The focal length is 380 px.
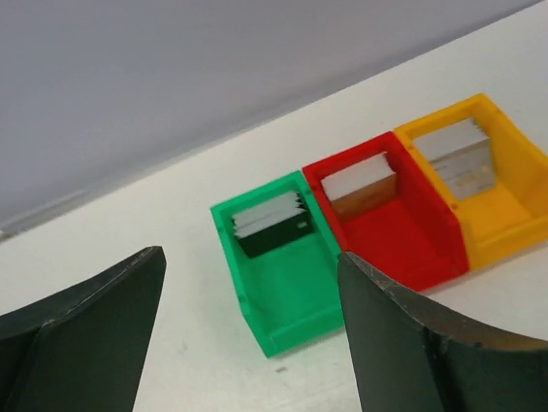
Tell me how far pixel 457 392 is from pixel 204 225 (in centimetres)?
50.8

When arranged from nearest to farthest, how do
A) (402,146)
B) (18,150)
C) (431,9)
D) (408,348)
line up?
(408,348) < (402,146) < (18,150) < (431,9)

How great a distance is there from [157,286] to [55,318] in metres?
0.065

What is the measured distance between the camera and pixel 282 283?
0.480 meters

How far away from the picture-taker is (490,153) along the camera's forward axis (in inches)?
18.37

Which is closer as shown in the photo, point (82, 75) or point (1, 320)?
point (1, 320)

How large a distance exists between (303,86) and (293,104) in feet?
0.102

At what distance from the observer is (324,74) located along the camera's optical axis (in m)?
0.602

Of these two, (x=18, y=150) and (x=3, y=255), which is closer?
(x=18, y=150)

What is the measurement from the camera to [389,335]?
0.292 ft

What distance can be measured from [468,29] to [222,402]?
665 millimetres

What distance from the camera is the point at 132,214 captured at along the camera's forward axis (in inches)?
23.04

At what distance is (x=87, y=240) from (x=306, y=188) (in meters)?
0.359

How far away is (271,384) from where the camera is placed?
0.427 meters

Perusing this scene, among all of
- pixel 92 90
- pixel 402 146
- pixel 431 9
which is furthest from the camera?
pixel 431 9

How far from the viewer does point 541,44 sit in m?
0.588

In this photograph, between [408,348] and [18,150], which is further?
[18,150]

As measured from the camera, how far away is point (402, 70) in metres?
0.619

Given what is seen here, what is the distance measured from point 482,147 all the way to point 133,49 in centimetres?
44.0

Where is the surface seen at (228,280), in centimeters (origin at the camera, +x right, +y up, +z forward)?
(-6.0, -9.8, 50.1)

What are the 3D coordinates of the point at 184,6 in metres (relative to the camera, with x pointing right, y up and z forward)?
(-0.104, 0.233, 0.444)

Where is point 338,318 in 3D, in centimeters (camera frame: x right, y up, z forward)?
(7.1, -12.3, 41.8)

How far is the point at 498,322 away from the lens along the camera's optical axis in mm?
414
